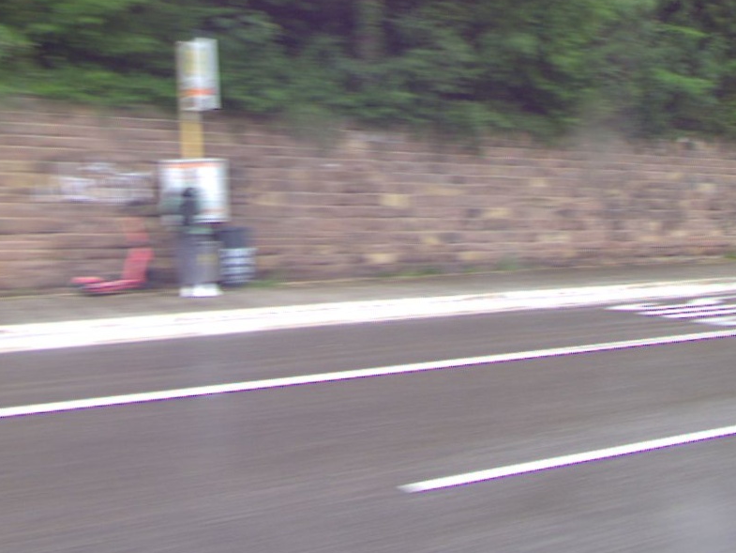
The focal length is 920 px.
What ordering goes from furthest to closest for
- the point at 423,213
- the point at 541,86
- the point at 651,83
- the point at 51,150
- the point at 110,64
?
1. the point at 651,83
2. the point at 541,86
3. the point at 423,213
4. the point at 110,64
5. the point at 51,150

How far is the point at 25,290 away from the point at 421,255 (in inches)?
258

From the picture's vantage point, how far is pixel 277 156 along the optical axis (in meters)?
14.2

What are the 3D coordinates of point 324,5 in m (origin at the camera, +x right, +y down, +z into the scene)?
(-0.86, -5.14, 17.82)

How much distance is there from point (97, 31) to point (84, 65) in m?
0.51

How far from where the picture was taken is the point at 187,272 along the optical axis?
12.7 m

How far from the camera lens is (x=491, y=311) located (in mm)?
13003

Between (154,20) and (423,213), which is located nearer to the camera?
(154,20)

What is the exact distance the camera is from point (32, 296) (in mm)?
11988

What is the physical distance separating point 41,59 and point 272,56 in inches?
135

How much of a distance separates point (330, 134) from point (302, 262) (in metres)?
2.02

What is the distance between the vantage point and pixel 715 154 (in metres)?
20.1

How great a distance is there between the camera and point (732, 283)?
53.1 ft

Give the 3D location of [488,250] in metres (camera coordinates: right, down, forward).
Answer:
(2.13, -0.48, 16.61)

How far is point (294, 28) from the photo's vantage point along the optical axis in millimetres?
17611

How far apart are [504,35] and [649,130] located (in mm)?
4857

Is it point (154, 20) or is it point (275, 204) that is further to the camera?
point (275, 204)

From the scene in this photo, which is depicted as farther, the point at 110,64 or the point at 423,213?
the point at 423,213

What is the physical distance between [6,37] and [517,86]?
1009 cm

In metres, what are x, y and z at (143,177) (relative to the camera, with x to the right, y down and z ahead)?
(-3.23, -1.35, 13.04)

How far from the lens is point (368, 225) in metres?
15.2

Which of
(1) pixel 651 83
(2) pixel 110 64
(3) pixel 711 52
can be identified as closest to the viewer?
(2) pixel 110 64

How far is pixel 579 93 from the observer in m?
17.3
